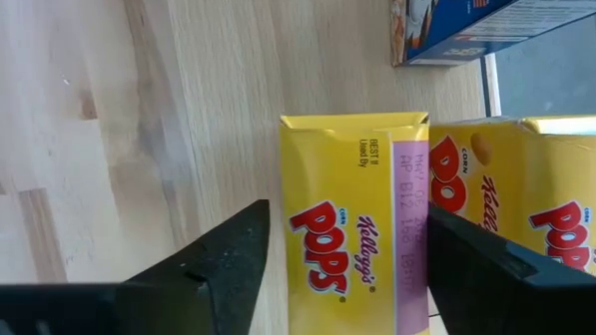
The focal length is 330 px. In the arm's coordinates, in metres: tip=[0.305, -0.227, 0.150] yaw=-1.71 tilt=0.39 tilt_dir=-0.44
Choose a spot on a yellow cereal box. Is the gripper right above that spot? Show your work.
Yellow cereal box: at (353, 155)
Going straight down, the gripper lands at: (350, 216)
Error right in the picture: about -0.004 m
Error up in the picture: about 0.020 m
Picture right, in the arm's axes = (cos(yaw), sin(yaw)) = (cos(-1.71), sin(-1.71)) = (-0.139, -0.990)
Picture up, in the arm's axes = (-sin(yaw), cos(yaw)) = (0.990, -0.139)
Move = error right * picture right + error up * picture up = -0.004 * (-0.139, -0.990) + 0.020 * (0.990, -0.139) = (0.020, 0.001) m
Goal = tip + move = (0.305, -0.227) + (0.020, 0.001) = (0.325, -0.226) m
Distance to move = sqrt(0.020^2 + 0.001^2) = 0.02002 m
Lined up (within 0.02 m)? 0.02002 >= 0.02, so no
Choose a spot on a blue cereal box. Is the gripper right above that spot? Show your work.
Blue cereal box: at (457, 20)
Going straight down, the gripper lands at: (350, 216)
Error right in the picture: about 0.050 m
Error up in the picture: about 0.078 m
Picture right, in the arm's axes = (cos(yaw), sin(yaw)) = (cos(-1.71), sin(-1.71)) = (-0.139, -0.990)
Picture up, in the arm's axes = (-sin(yaw), cos(yaw)) = (0.990, -0.139)
Move = error right * picture right + error up * picture up = 0.050 * (-0.139, -0.990) + 0.078 * (0.990, -0.139) = (0.070, -0.060) m
Goal = tip + move = (0.305, -0.227) + (0.070, -0.060) = (0.375, -0.287) m
Distance to move = sqrt(0.070^2 + (-0.060)^2) = 0.092 m
Lined up (within 0.02 m)? 0.092 >= 0.02, so no
